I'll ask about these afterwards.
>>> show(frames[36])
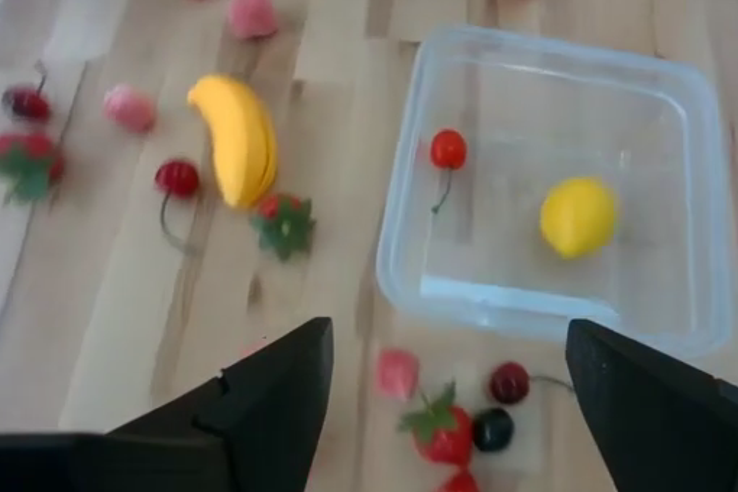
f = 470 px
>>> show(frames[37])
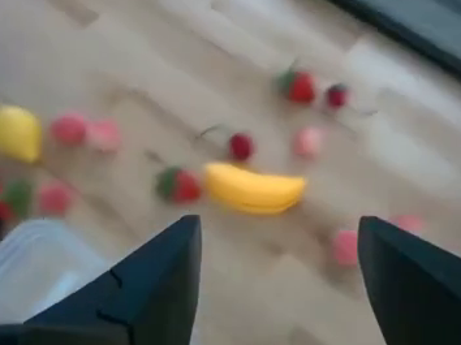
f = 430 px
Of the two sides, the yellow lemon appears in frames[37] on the left.
